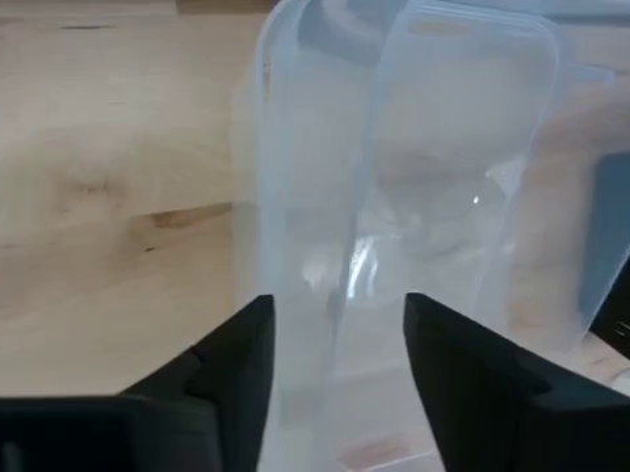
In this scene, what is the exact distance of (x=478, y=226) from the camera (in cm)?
28.0

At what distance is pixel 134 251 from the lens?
0.203m

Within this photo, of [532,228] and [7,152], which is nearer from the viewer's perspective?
[7,152]

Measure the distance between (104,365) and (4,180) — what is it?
0.323 ft

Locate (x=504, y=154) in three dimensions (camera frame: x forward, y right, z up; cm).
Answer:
(27.6, 12.1, 5.3)

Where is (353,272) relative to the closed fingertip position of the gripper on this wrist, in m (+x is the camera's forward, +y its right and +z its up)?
(0.142, 0.016, -0.001)

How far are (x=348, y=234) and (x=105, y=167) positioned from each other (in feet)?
0.428

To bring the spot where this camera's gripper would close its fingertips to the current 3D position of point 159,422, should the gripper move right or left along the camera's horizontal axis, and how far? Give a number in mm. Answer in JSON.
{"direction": "left", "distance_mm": 21}

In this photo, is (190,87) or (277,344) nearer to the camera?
(190,87)

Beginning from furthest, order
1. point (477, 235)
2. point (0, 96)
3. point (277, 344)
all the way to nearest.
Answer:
point (477, 235) → point (277, 344) → point (0, 96)

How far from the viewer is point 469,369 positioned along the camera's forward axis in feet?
0.242

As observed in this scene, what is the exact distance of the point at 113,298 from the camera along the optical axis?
20.4 centimetres

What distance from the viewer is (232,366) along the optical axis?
0.222 ft

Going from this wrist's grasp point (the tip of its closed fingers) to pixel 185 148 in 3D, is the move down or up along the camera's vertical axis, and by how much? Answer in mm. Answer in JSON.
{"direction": "up", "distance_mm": 62}

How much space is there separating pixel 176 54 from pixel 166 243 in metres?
0.089

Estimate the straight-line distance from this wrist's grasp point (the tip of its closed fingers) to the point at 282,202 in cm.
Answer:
12.5

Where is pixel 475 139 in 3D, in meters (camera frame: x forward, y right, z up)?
(0.265, 0.099, 0.059)

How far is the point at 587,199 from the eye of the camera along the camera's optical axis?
312 mm

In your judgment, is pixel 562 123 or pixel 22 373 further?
pixel 562 123

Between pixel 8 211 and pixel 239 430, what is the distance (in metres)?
0.171

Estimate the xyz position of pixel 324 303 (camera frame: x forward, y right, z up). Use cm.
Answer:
(24.8, 0.5, -3.9)

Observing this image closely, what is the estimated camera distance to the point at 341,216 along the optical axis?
0.791 ft

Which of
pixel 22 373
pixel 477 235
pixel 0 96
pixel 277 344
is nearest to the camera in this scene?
pixel 0 96

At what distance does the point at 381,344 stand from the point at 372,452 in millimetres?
80

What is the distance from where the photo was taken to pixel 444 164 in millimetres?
260

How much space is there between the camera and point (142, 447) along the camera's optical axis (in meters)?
0.036

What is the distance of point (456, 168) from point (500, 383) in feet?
0.713
